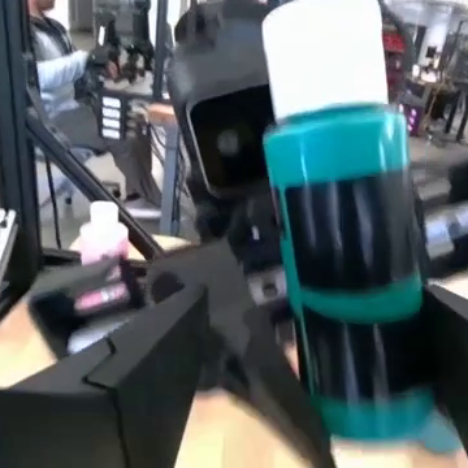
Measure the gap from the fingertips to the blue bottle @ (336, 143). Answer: The gap between the jaw tips and the blue bottle @ (336, 143) is about 1.7 in.
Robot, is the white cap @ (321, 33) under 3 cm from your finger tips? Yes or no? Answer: no
